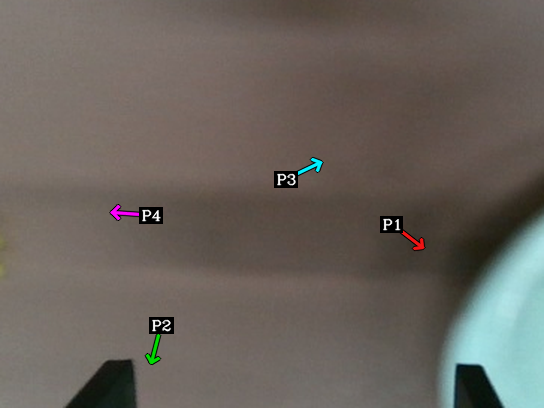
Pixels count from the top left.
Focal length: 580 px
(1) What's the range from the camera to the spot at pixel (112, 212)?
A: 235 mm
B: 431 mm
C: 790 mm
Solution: A: 235 mm
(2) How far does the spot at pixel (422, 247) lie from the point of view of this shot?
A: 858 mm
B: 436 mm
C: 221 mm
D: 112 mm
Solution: C: 221 mm
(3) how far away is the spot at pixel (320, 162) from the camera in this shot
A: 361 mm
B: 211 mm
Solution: B: 211 mm
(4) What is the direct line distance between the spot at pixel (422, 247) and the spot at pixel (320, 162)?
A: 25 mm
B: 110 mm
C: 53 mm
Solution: C: 53 mm
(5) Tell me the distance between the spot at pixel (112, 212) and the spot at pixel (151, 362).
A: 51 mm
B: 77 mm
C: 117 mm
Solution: B: 77 mm
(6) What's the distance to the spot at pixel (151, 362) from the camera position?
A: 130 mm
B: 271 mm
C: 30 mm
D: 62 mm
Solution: B: 271 mm
